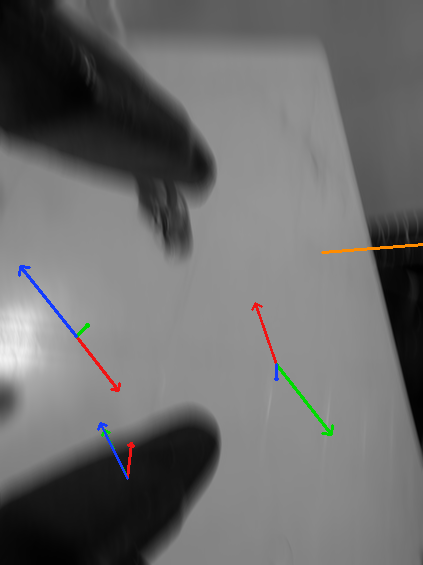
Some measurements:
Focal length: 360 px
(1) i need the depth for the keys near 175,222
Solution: Its depth is about 218 millimeters.
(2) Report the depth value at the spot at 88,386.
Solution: 169 millimeters.
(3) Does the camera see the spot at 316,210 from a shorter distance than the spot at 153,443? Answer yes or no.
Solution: No
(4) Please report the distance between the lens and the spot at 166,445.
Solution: Somewhere near 89 millimeters.
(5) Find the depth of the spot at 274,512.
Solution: Approximately 278 millimeters.
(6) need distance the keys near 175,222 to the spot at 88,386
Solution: 105 millimeters
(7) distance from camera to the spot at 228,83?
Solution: It's roughly 277 millimeters from the lens.
